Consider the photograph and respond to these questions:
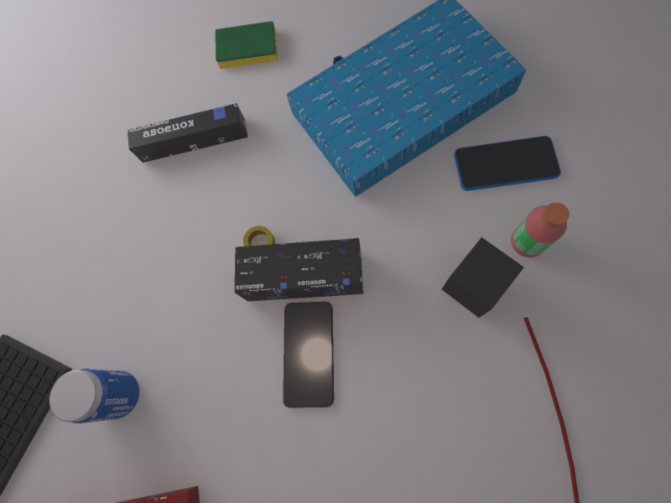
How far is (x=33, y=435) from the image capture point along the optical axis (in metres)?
0.662

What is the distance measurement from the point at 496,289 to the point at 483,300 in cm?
2.2

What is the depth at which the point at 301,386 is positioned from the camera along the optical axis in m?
0.646

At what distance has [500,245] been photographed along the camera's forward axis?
0.688m

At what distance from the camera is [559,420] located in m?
0.607

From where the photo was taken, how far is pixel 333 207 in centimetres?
73.0

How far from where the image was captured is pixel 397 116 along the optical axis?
0.703 m

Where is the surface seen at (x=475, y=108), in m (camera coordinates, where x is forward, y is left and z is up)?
(0.715, -0.221, 0.227)

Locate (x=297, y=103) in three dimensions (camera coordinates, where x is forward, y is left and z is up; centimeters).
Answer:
(72.6, 6.1, 23.8)

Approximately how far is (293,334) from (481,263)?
11.31 inches

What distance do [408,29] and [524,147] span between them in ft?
0.895

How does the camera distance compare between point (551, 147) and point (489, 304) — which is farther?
point (551, 147)

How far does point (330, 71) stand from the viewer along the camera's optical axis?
738mm

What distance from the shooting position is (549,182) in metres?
0.710

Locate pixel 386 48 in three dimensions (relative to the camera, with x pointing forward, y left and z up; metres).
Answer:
(0.742, -0.083, 0.335)

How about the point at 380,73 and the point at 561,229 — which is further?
the point at 380,73

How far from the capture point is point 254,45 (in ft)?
2.650

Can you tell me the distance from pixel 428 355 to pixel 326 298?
0.561 ft

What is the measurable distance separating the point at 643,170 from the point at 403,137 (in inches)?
14.89

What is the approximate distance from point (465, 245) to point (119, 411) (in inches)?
21.81
